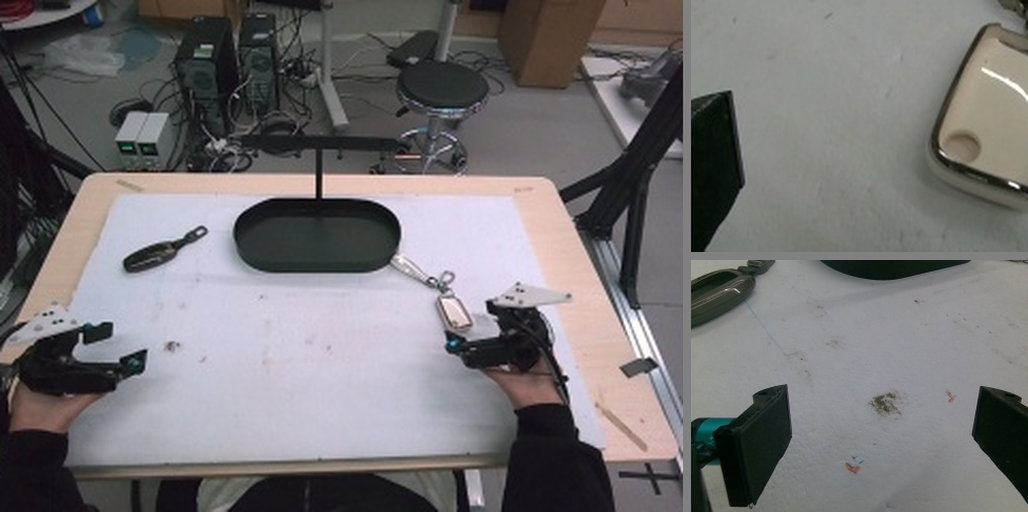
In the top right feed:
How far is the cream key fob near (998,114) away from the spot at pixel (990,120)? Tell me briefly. Estimated: 0.4cm.
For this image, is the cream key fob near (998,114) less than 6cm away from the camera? No
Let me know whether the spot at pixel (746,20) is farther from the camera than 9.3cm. Yes
